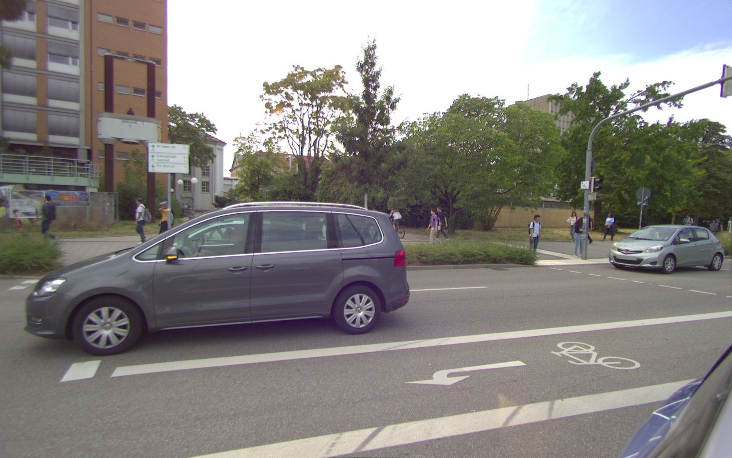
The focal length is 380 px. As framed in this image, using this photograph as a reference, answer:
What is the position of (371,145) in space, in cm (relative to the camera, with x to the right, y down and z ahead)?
(32, -227, 1135)

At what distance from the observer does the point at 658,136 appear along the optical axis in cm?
2550

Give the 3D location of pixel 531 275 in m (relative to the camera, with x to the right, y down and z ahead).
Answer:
(4.66, 1.35, 10.37)

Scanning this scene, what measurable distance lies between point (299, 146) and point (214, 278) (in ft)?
135

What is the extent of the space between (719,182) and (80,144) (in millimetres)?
65881

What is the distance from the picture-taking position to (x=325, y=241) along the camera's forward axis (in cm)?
496

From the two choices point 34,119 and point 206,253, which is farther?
point 34,119

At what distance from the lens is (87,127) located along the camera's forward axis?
41.3m

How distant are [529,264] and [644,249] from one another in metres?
3.39

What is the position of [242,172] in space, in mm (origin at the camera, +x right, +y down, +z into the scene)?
(-14922, -6275, 47624)

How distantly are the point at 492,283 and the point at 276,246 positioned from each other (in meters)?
6.18

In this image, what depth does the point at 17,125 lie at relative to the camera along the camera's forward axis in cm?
3871

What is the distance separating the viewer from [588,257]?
14.8 m

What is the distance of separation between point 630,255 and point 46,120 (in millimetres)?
51369

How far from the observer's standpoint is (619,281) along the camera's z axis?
9.60 m

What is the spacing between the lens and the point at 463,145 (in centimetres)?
1843

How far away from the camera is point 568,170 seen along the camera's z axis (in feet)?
96.9

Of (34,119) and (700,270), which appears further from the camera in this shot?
(34,119)

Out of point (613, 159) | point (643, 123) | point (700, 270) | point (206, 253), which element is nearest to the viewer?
point (206, 253)

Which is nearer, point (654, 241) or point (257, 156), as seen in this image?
point (654, 241)

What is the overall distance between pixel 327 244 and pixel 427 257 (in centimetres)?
785

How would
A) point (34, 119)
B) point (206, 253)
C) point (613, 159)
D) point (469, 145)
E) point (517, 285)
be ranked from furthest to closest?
1. point (34, 119)
2. point (613, 159)
3. point (469, 145)
4. point (517, 285)
5. point (206, 253)

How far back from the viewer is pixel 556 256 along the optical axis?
15.0 meters
